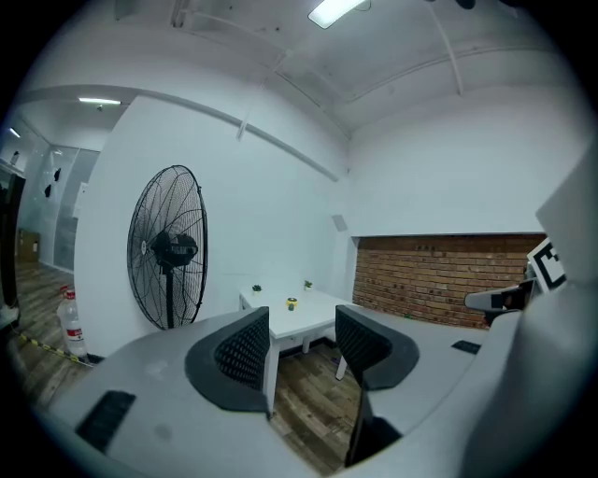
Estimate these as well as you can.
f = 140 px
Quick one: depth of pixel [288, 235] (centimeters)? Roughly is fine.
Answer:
125 cm
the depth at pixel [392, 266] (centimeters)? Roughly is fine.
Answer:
131 cm
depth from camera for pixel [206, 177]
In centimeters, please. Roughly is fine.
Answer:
83 cm
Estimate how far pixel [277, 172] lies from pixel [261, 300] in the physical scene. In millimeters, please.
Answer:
1056 mm
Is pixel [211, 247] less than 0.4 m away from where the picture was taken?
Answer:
No
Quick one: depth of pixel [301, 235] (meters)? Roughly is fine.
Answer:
1.35 m
